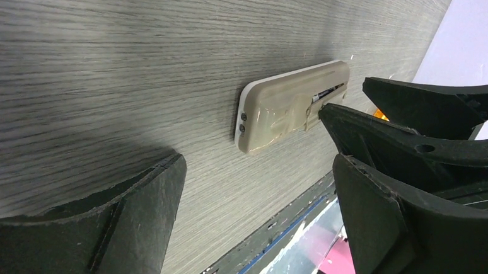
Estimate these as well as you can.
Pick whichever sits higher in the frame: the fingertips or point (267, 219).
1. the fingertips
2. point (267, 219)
1
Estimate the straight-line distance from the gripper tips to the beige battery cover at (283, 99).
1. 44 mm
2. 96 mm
1
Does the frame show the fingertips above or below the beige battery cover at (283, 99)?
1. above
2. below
2
